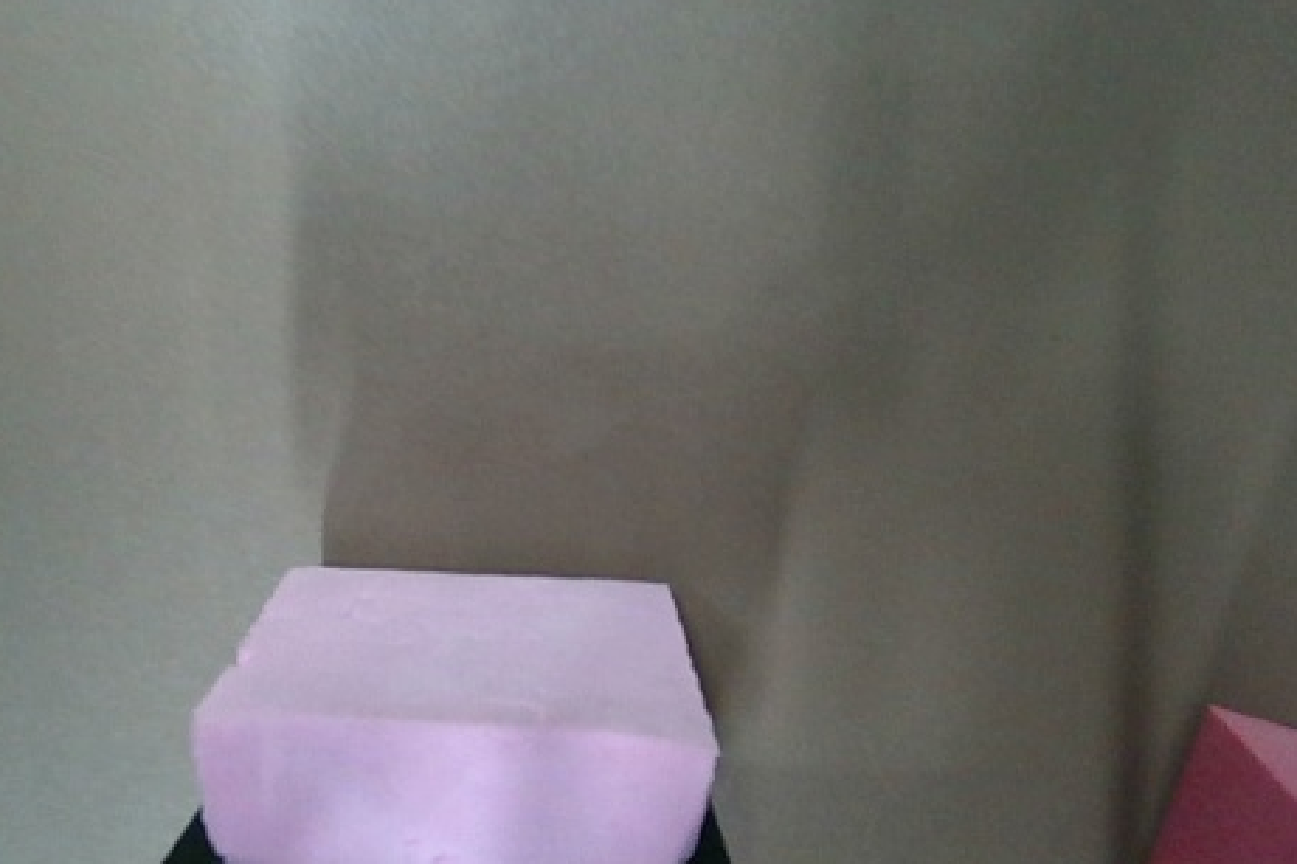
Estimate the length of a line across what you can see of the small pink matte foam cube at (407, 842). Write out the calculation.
True size ≈ 5.8 cm
Edge pixels: (215, 842), (690, 842)
Apparent size = 690 - 215 = 475 px
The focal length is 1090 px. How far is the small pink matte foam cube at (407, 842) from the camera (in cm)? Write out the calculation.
Distance from the camera = focal length · true size / apparent size = 1090 · 5.8 / 475 = 13.3 cm
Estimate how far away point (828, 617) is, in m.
0.192
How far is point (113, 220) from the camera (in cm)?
18.3
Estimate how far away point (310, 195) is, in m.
0.181
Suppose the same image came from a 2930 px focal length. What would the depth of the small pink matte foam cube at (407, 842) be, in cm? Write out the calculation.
Distance from the camera = focal length · true size / apparent size = 2930 · 5.8 / 475 = 35.8 cm
